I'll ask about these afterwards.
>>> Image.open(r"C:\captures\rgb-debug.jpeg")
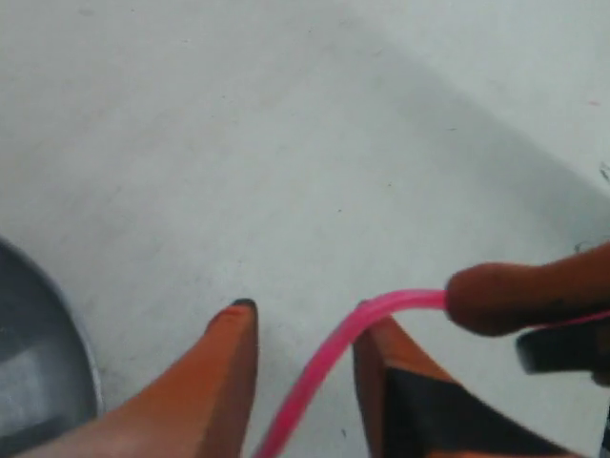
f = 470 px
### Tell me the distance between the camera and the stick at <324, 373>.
Close to 265mm.

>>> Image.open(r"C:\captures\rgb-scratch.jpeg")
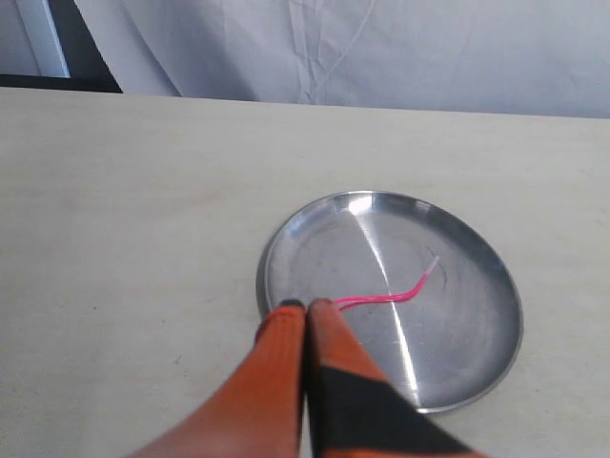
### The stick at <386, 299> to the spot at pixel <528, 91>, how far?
Around 581mm.

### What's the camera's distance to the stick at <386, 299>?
It's 480mm away.

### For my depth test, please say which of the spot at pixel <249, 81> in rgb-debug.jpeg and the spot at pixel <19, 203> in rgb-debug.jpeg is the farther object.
The spot at pixel <249, 81> in rgb-debug.jpeg is farther.

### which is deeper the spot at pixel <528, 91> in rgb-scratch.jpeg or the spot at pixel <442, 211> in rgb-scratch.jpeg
The spot at pixel <528, 91> in rgb-scratch.jpeg is further.

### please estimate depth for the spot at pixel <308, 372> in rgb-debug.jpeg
The camera is 262mm from the spot at pixel <308, 372> in rgb-debug.jpeg.

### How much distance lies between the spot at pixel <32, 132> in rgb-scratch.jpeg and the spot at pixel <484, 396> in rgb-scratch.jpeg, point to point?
I get 599mm.

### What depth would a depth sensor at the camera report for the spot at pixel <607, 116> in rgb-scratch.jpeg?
Maybe 889mm.

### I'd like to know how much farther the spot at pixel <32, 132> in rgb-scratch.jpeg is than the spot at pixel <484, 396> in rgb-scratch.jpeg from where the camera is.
Just about 177mm.

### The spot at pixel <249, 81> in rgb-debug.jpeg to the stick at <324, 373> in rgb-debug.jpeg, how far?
About 202mm, straight-line.

